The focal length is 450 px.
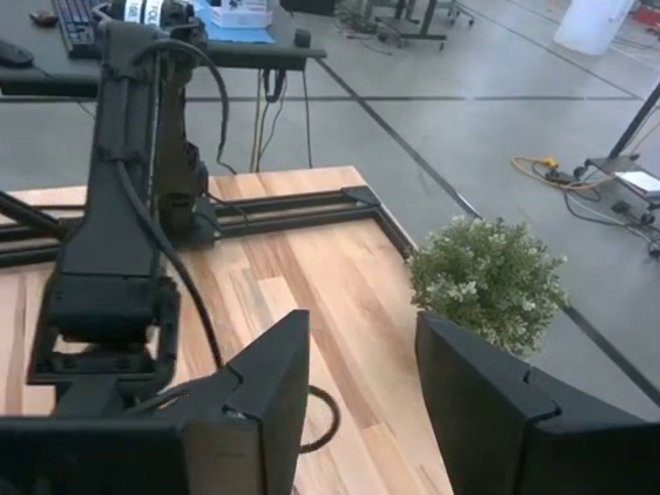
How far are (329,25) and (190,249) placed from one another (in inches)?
185.18

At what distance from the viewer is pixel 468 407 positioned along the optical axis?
0.077m

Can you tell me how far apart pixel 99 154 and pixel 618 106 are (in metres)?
5.174

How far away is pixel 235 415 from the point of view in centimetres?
5.7

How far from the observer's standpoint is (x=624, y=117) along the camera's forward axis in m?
4.177

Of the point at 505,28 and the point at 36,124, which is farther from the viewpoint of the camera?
the point at 505,28

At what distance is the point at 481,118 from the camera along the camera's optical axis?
11.714 feet

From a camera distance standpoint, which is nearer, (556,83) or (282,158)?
(282,158)

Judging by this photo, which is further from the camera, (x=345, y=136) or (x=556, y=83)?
(x=556, y=83)

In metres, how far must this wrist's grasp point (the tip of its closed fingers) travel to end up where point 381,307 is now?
0.602

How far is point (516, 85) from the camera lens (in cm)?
428.7

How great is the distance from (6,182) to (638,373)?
2.924m

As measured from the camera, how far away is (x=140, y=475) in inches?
1.40

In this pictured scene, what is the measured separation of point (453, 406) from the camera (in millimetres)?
83

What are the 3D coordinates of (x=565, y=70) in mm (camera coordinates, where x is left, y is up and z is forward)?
(-2584, 1938, 4902)

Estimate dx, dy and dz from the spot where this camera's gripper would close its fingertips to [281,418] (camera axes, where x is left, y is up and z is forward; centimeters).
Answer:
(1.6, -0.8, -4.0)

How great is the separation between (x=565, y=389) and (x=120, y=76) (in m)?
0.336

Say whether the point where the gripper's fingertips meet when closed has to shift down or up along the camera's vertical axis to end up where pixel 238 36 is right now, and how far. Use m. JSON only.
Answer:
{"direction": "up", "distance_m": 0.537}

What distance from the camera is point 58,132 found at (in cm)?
237.7

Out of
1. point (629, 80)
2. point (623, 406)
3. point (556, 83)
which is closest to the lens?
point (623, 406)

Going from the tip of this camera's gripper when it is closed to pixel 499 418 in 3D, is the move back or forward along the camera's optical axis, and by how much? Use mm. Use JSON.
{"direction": "back", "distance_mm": 43}

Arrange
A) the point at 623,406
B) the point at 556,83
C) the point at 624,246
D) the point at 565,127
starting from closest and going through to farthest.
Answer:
the point at 623,406, the point at 624,246, the point at 565,127, the point at 556,83

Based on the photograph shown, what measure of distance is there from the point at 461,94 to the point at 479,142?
34.42 inches

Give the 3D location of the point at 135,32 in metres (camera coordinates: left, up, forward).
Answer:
(0.141, 0.156, 0.318)

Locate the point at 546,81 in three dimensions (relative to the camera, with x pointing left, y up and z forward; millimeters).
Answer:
(-2206, 1690, 4560)

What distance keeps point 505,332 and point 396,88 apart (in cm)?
353.7

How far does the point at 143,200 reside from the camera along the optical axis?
0.305m
